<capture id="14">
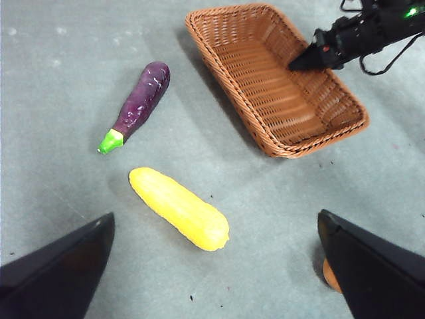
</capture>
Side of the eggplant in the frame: left.
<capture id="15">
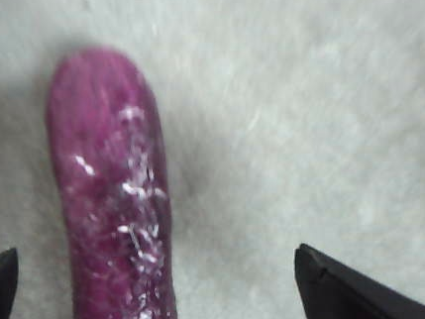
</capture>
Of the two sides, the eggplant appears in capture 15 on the left.
